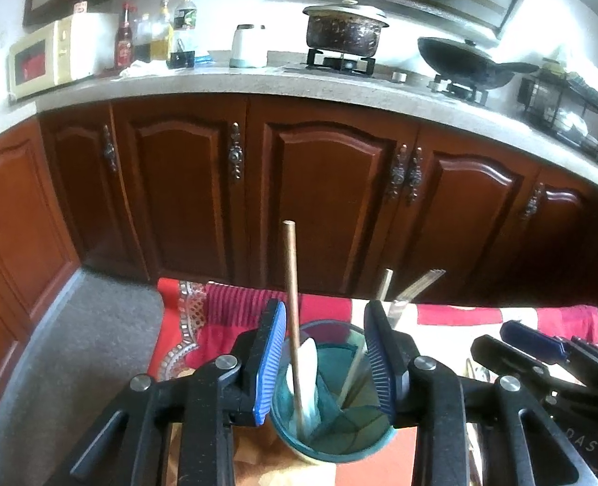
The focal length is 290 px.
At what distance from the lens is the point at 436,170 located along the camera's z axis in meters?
0.64

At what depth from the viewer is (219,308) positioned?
380 mm

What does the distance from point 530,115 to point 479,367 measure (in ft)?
3.96

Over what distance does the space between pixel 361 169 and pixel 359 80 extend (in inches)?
8.54

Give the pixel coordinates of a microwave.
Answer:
(52,58)

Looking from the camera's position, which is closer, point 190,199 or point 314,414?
point 314,414

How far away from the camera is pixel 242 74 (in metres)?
0.54

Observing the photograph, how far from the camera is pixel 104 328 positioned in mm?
881

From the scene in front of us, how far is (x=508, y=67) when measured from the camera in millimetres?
486

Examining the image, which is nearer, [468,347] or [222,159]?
[468,347]

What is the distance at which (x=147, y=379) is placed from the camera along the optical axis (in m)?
0.07

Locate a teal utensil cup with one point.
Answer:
[333,443]

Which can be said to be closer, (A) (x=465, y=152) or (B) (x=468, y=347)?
(B) (x=468, y=347)

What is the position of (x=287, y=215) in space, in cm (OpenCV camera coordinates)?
(-3.0, -7.2, 77.4)

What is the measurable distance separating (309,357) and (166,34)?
3.419 ft

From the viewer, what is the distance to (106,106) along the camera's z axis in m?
0.60

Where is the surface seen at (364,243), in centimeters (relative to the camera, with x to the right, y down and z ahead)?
(18.6, 0.1, 80.7)

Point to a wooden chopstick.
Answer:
(293, 309)

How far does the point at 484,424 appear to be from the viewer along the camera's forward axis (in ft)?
0.20

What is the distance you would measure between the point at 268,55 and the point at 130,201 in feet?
2.40

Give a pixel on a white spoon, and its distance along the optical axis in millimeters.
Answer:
[308, 370], 236 millimeters
